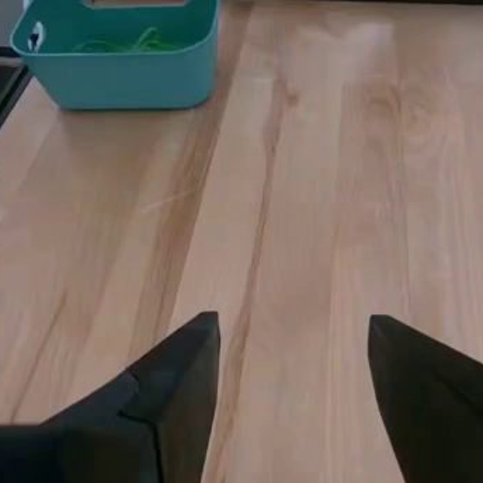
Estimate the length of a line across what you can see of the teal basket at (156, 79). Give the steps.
True span ≈ 14.0 cm
Edge pixels: (20, 54), (215, 54)
Apparent span = 215 - 20 = 195 px
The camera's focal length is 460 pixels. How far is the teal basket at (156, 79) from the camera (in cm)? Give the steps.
Distance from the camera = focal length × true span / apparent span = 460 × 14.0 / 195 = 33.0 cm
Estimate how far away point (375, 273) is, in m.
0.282
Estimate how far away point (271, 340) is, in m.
0.261
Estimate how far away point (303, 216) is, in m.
0.308
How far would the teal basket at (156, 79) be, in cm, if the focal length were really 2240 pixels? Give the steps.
Distance from the camera = focal length × true span / apparent span = 2240 × 14.0 / 195 = 160.8 cm
